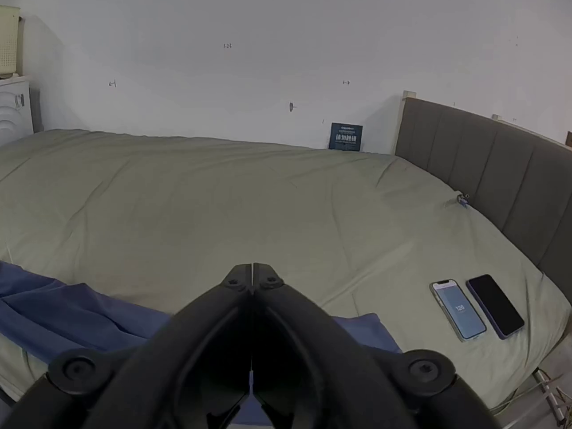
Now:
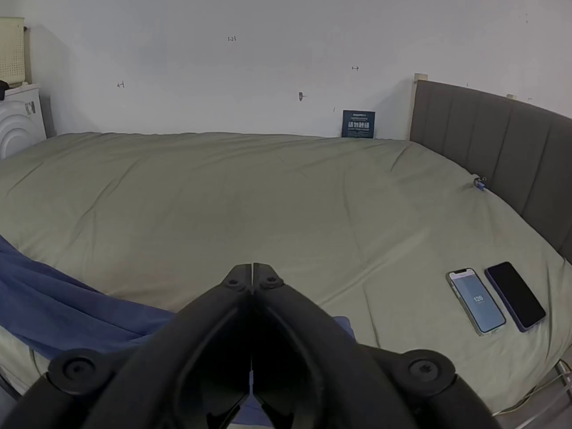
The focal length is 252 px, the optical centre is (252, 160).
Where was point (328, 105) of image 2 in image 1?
[317, 117]
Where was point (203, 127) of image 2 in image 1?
[193, 132]
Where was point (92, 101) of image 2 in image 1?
[82, 98]
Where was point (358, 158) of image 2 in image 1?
[345, 170]
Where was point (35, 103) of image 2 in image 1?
[24, 95]
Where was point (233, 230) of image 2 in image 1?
[226, 236]
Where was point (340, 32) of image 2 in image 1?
[333, 46]
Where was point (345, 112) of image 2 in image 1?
[334, 125]
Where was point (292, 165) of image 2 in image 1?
[282, 175]
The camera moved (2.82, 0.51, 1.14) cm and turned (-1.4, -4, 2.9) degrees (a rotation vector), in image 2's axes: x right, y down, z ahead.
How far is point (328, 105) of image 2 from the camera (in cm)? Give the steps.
Same point in image 1: (317, 117)
Lens distortion: small
With the camera's turn undone = (317, 117) rotated by (1.4, 4, -2.9) degrees = (334, 106)
Parallax in x = 334 - 328 = 6 px, too small to triangulate
Estimated depth ≈ 121.3 cm
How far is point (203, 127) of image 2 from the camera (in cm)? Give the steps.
Same point in image 1: (193, 132)
Lens distortion: small
With the camera's turn undone = (193, 132) rotated by (1.4, 4, -2.9) degrees = (210, 129)
Parallax in x = 210 - 203 = 7 px, too small to triangulate
Estimated depth ≈ 130.6 cm
